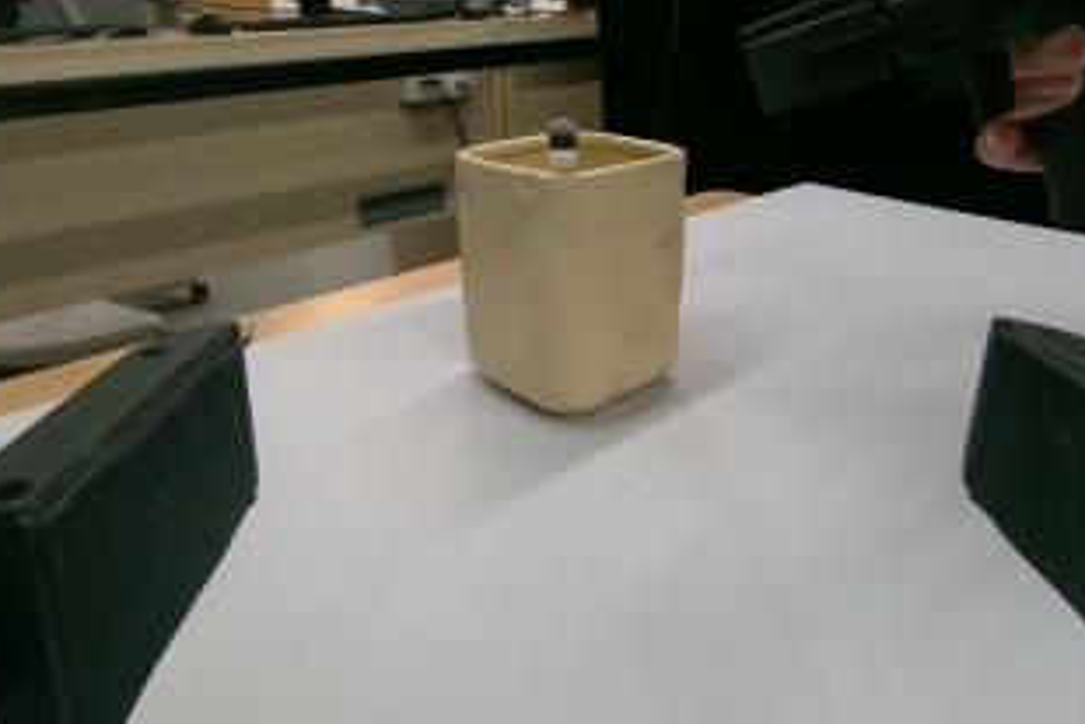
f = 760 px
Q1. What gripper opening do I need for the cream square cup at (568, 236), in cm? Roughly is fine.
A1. 10 cm

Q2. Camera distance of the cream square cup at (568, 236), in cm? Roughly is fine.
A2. 29 cm

